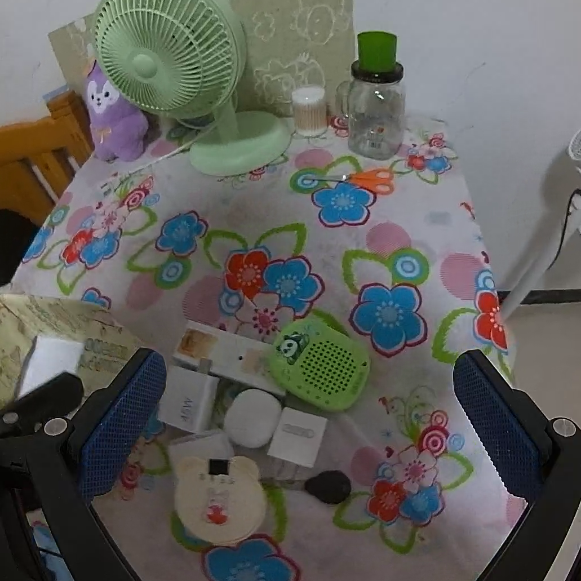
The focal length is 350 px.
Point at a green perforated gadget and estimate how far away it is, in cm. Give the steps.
Position in the image: (319, 364)
Endpoints: (277, 339), (361, 390)
Apparent span = √((361 - 277)² + (390 - 339)²) = 98 px
Real span ≈ 9.1 cm
Depth = focal length · real span / apparent span = 350 · 9.1 / 98 = 32.5 cm
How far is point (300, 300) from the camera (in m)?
0.370
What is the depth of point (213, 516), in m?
0.207
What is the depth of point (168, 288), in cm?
39.4
